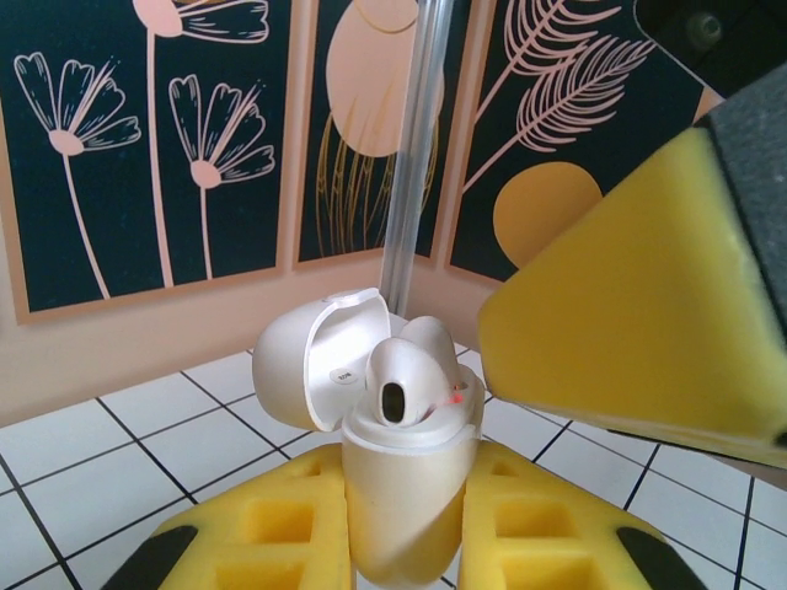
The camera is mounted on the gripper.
the white wireless earbud @ x=408, y=384 width: 1.2cm.
the white wireless earbud @ x=408, y=384 camera range: 7.2cm.
